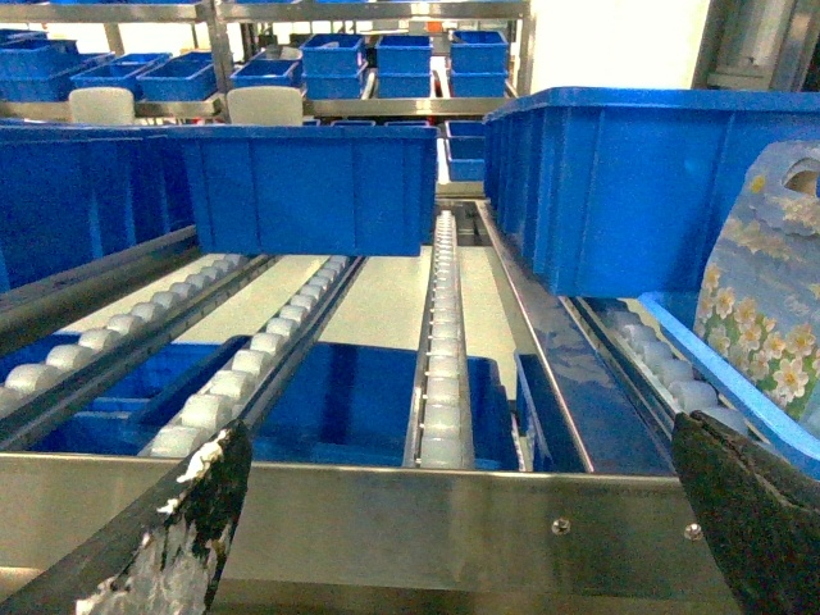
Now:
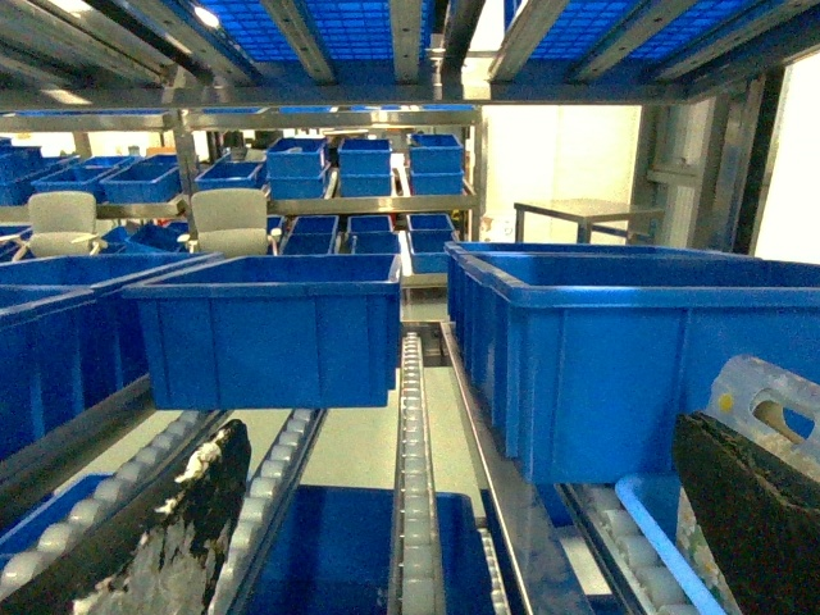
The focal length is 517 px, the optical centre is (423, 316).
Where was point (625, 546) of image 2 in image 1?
[642, 348]
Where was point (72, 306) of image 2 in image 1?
[121, 139]
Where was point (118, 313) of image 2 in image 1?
[164, 156]
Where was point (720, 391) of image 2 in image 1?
[754, 176]
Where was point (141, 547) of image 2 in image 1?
on the gripper
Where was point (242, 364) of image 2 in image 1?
[281, 209]
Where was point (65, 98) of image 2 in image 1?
out of view
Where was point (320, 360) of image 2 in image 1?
[356, 207]
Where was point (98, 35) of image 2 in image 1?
out of view
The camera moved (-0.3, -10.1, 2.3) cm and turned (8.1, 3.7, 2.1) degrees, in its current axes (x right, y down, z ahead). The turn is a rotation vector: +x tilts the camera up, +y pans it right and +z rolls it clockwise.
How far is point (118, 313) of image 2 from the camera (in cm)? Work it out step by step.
Match in image 1: (164, 156)
Lens distortion: small
Corrected for the turn = (164, 156) rotated by (-8.1, -3.7, -2.1) degrees = (126, 239)
Parallax in y = 239 - 313 = -74 px
Pixels from centre = 239 - 316 = -77 px
Depth = (focal length · move down - pixels from centre · move ahead) / parallax = (517 · (-10.1) - (-77) · 2.3) / (-74) = (-5221.7 - (-177.1)) / (-74) = -5044.6 / (-74) = 68.2 cm
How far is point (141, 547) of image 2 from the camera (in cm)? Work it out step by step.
Match in image 1: it moves with the camera, so can't triangulate
Depth ≈ 6.7 cm
